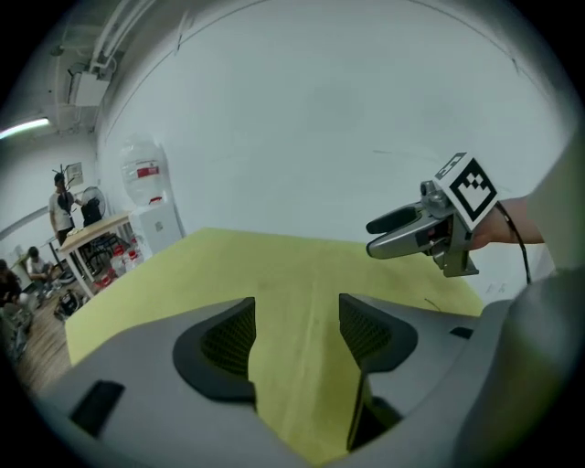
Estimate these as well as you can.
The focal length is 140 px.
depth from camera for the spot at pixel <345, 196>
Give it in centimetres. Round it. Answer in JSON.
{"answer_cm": 54}
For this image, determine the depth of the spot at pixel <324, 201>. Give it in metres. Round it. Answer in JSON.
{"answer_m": 0.57}
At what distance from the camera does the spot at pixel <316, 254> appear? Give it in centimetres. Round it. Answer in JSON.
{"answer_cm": 35}
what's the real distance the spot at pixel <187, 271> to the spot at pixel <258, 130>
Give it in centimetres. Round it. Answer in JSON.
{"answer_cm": 60}
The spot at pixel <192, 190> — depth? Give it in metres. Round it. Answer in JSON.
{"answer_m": 0.73}
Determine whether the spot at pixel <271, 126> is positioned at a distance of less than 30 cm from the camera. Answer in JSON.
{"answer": false}
